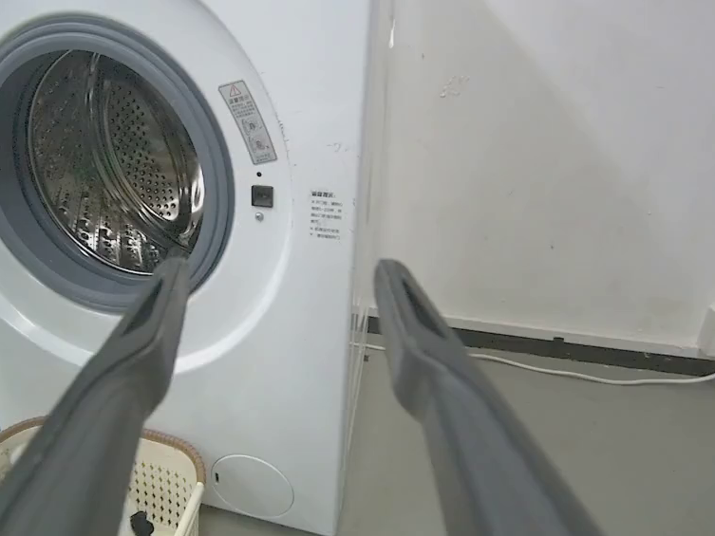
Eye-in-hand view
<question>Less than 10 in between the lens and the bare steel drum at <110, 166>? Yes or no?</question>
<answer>no</answer>
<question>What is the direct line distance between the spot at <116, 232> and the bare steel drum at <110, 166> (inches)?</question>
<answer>4.8</answer>
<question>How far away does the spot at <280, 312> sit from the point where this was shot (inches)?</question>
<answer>19.3</answer>
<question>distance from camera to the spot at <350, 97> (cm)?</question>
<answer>39.4</answer>
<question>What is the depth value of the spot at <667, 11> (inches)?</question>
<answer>31.9</answer>
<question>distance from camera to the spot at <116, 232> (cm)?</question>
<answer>75.3</answer>
